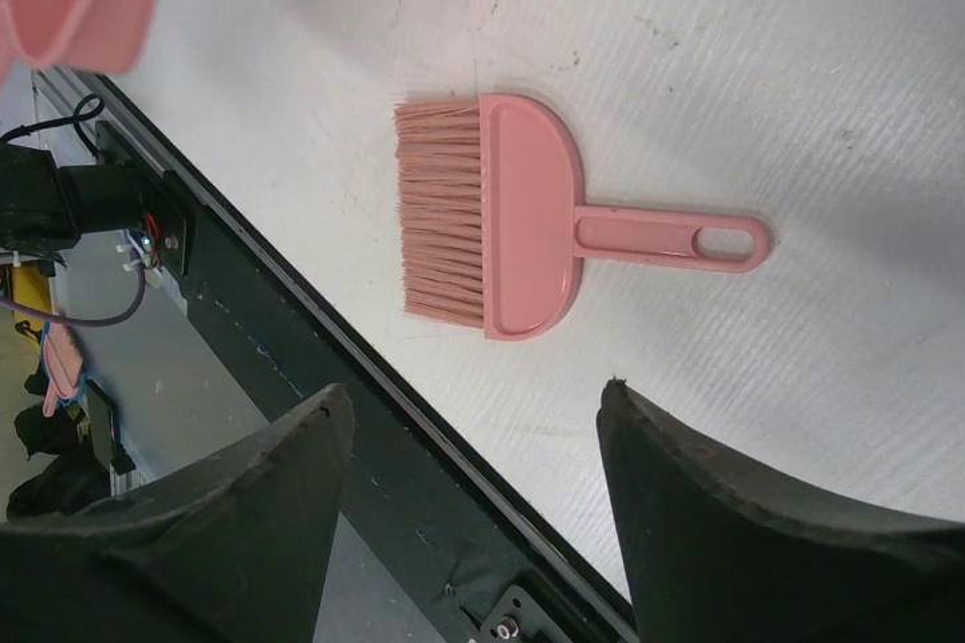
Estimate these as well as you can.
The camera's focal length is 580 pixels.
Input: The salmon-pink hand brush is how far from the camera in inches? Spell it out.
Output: eleven inches
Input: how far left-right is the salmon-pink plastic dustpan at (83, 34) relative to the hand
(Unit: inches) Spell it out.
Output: six inches to the left
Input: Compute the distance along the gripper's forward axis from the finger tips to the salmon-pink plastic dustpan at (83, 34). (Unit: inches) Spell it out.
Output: six inches
